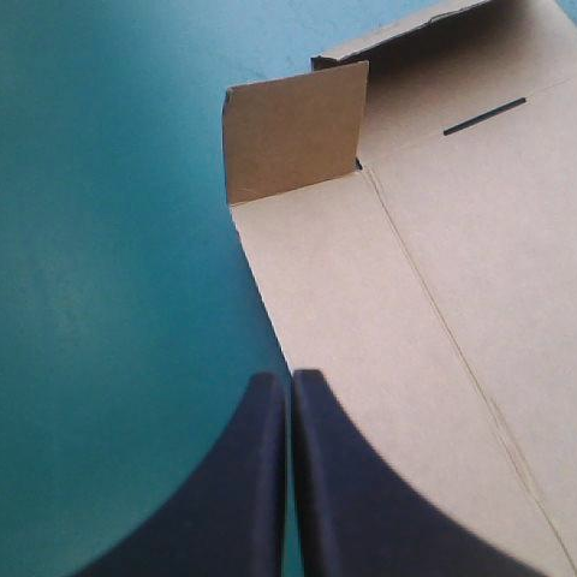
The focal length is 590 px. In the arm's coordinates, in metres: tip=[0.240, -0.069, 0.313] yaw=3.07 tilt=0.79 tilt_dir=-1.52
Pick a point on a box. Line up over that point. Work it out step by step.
Box: at (476, 275)
Where the gripper would land: (338, 484)
Gap right in the picture ~ 0.093 m
Gap up in the picture ~ 0.117 m
Picture right, in the arm's axes = (cos(yaw), sin(yaw)) = (cos(3.07), sin(3.07)) = (-0.997, 0.072)
Picture up, in the arm's axes = (-sin(yaw), cos(yaw)) = (-0.072, -0.997)
Move = gap right * picture right + gap up * picture up = 0.093 * (-0.997, 0.072) + 0.117 * (-0.072, -0.997) = (-0.101, -0.110) m
Target = tip + move = (0.240, -0.069) + (-0.101, -0.110) = (0.139, -0.179) m
Distance to move = sqrt((-0.101)**2 + (-0.110)**2) = 0.149 m
Lined up already (within 0.02 m)? 0.149 >= 0.02, so no
